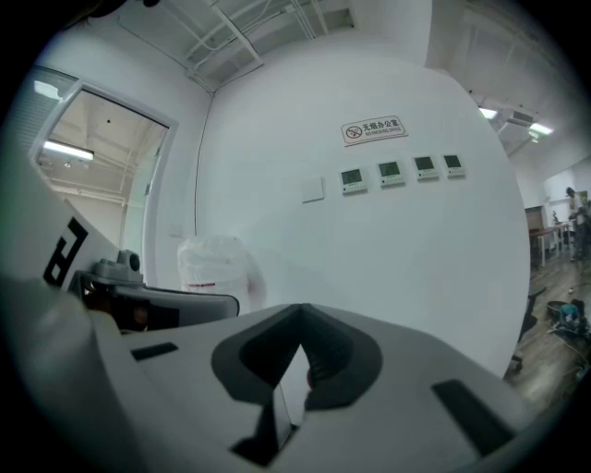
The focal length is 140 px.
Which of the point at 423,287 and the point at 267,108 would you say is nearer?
the point at 423,287

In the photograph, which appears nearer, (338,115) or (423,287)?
(423,287)

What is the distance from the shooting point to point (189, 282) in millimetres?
383

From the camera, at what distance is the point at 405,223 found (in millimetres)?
388

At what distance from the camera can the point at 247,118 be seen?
0.729 metres

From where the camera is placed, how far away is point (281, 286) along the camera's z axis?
0.539 meters

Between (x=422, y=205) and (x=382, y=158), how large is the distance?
0.708ft

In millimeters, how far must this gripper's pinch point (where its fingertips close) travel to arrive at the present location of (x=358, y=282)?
397

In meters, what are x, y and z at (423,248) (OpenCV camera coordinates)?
(0.394, 0.042, 0.359)

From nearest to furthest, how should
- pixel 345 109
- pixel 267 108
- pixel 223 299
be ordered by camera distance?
pixel 223 299 → pixel 345 109 → pixel 267 108

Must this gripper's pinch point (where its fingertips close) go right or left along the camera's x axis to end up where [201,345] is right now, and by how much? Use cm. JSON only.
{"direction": "left", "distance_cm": 3.3}

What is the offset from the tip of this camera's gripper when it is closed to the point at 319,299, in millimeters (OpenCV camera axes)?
(76, 180, 370)

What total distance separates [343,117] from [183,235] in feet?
3.960

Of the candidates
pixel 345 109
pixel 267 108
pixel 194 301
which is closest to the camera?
pixel 194 301

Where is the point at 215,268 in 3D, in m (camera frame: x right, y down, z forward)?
(-0.273, 0.106, 0.406)

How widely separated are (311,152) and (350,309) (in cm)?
62.5

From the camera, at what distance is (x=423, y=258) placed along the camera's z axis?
35.7 cm

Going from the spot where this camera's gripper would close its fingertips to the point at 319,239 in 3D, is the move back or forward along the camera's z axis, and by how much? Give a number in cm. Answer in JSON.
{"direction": "forward", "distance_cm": 39.1}

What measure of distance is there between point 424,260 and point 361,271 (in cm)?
21.2

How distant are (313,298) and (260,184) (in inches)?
21.45

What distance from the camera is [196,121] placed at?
0.927m

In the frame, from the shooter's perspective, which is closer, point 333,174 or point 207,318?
point 207,318

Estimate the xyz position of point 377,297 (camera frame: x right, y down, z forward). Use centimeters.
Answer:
(25.5, 20.5, 40.3)

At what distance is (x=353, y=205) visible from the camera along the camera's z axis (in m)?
0.459

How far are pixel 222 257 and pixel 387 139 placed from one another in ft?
2.376

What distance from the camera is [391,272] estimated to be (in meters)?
0.395

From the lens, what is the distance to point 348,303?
0.438 meters
